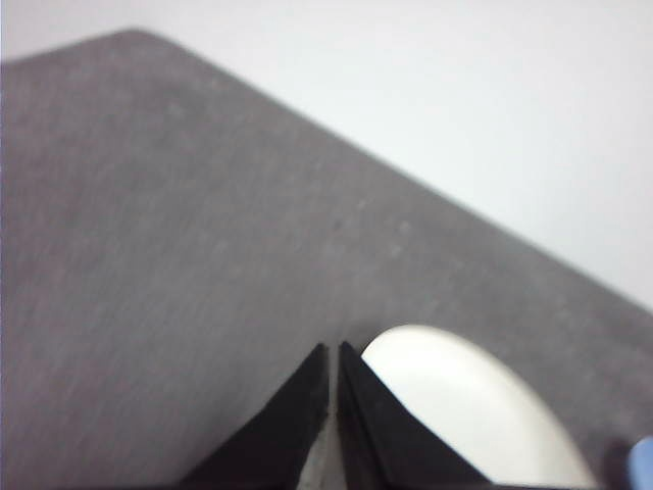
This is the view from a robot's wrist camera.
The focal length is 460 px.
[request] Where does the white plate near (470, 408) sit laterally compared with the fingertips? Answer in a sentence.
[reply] In the left-right direction, the white plate near (470, 408) is displaced from the claw by 10.6cm to the right.
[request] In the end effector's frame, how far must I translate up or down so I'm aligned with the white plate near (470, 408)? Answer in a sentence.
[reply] The gripper's vertical error to the white plate near (470, 408), expressed in its own frame, is 17.7cm down.
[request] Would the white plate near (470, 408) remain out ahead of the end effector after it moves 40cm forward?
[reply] Nope
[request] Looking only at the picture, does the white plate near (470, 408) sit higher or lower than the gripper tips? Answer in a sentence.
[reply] In the picture, the white plate near (470, 408) appears lower than the gripper tips.
